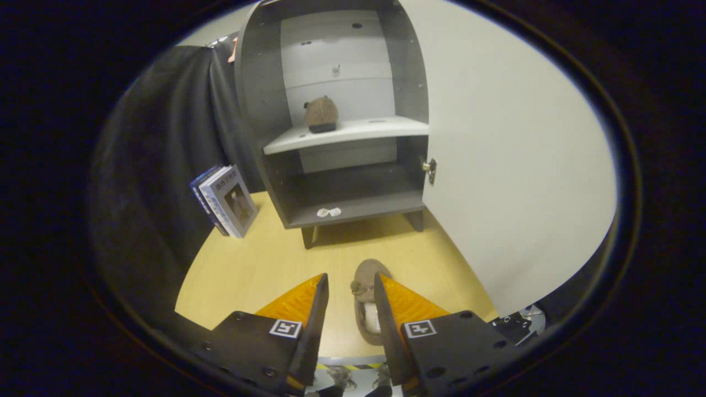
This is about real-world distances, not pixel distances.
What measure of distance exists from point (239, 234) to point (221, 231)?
0.092m

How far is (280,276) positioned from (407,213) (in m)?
0.444

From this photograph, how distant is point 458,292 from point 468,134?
378 millimetres

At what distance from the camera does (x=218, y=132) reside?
627 mm

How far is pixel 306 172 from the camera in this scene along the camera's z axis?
0.662m

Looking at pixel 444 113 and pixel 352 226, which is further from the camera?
pixel 352 226

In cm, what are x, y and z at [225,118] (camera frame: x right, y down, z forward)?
(-64.1, -48.6, 59.5)

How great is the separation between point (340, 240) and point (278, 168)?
0.280 m

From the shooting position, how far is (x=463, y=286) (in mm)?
337

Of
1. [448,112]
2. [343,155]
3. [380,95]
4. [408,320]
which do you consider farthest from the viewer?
[343,155]

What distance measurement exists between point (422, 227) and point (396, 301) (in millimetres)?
438

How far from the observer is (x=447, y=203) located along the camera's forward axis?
31.8cm

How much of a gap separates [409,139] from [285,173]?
1.212 feet

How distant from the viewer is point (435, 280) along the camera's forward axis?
0.366 metres

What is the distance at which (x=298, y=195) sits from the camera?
0.499 m

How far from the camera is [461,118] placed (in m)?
0.210

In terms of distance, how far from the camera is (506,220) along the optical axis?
173 mm

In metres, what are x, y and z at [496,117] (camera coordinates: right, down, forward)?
(0.169, -0.124, 0.144)

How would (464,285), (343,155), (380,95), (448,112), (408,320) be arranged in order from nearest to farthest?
1. (408,320)
2. (448,112)
3. (464,285)
4. (380,95)
5. (343,155)

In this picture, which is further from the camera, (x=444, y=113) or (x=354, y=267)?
(x=354, y=267)

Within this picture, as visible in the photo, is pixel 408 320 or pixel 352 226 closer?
pixel 408 320

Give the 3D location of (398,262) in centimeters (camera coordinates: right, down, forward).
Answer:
(10.3, 16.5, 42.7)

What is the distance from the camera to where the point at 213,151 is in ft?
2.167
